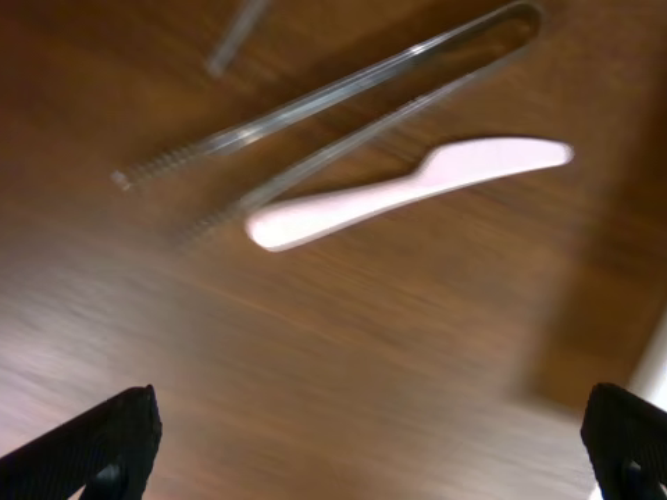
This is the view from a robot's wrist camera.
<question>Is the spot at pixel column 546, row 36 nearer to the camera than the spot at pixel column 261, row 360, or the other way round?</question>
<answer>The spot at pixel column 546, row 36.</answer>
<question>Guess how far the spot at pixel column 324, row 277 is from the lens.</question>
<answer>Approx. 10.1 inches.</answer>
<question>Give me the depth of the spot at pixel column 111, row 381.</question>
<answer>Approx. 11.3 inches.</answer>
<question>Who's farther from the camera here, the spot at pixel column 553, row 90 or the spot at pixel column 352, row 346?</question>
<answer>The spot at pixel column 352, row 346.</answer>
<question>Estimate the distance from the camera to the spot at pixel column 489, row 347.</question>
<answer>Approx. 9.9 inches.</answer>
